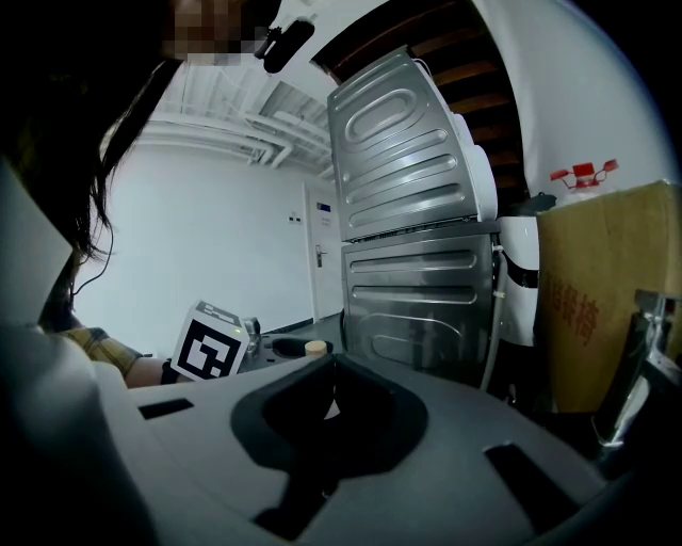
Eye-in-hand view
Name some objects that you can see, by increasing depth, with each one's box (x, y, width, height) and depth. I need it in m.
- beige cylindrical object: [305, 340, 22, 16], 0.211 m
- white door: [307, 187, 36, 134], 2.332 m

